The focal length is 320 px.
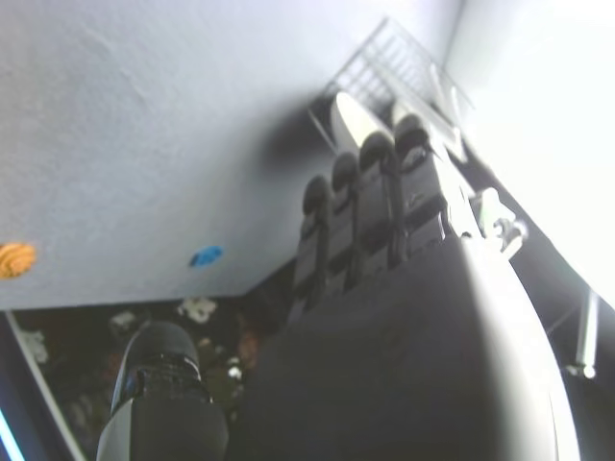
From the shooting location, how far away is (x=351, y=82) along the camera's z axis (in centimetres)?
37.9

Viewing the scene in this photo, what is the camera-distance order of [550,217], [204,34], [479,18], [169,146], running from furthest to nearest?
1. [550,217]
2. [479,18]
3. [169,146]
4. [204,34]

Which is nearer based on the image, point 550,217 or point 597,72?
point 597,72

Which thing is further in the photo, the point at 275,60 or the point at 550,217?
the point at 550,217

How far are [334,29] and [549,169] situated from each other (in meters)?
0.38

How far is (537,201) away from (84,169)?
2.031 ft

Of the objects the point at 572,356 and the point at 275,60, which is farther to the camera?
the point at 572,356

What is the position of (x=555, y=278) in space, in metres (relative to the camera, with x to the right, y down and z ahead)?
(0.431, 0.062, 0.598)

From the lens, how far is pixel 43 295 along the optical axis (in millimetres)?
332

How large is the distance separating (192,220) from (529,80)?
1.538ft

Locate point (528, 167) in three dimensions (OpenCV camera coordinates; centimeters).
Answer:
(31.8, -12.5, 50.4)

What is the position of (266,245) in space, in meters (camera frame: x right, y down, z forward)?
(-0.141, 0.000, 0.710)

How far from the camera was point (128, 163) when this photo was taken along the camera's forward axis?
264 millimetres

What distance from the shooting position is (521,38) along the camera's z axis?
372mm

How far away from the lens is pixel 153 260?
42.9cm

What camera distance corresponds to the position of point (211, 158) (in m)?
0.33

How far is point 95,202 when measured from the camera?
275 millimetres

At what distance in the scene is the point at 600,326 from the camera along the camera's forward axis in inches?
22.51

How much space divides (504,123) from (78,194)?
1.788 feet

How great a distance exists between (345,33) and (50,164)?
0.27 m

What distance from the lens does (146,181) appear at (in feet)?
0.97

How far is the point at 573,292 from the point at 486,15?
490 millimetres

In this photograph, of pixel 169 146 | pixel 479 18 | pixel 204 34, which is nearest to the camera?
pixel 204 34
